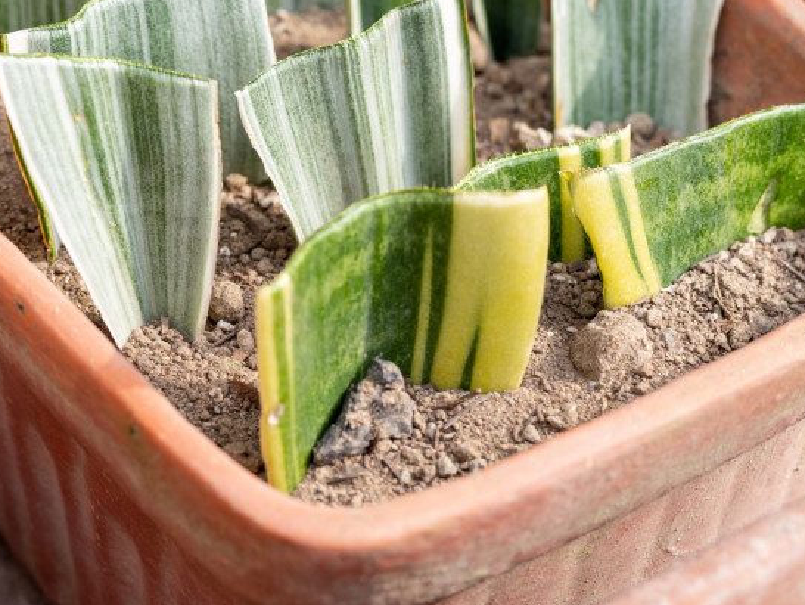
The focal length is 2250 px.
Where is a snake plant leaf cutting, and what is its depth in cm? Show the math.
Location: (400, 307)
Opposite edges: (260, 391), (544, 217)
Span in pixels = √((544 - 260)² + (391 - 217)²) = 333 px
Real span ≈ 7.3 cm
Depth = focal length × real span / span in pixels = 2250 × 7.3 / 333 = 49.3 cm
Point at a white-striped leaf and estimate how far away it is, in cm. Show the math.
Location: (124, 180)
Opposite edges: (62, 56), (195, 335)
Span in pixels = √((195 - 62)² + (335 - 56)²) = 309 px
Real span ≈ 7.2 cm
Depth = focal length × real span / span in pixels = 2250 × 7.2 / 309 = 52.4 cm
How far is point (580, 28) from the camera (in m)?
0.616
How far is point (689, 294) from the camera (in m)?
0.542
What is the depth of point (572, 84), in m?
0.617
